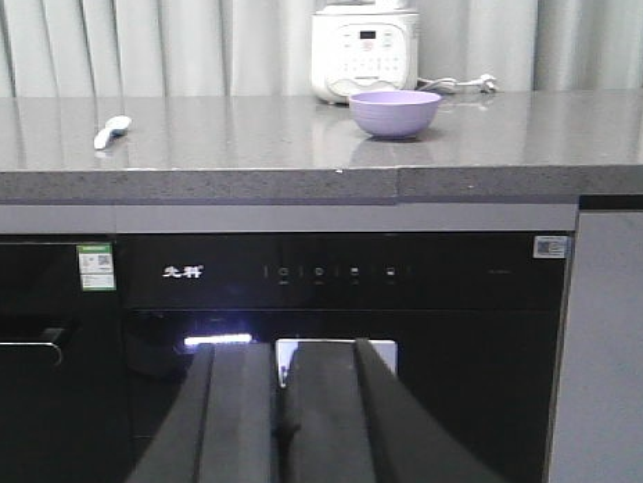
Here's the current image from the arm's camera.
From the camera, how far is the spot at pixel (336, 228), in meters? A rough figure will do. 0.89
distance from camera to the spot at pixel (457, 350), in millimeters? 955
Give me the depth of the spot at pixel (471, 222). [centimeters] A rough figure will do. 89
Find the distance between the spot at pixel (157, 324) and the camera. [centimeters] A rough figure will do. 94
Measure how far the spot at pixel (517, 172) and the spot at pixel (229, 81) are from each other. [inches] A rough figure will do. 31
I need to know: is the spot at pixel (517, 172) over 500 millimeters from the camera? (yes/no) Yes
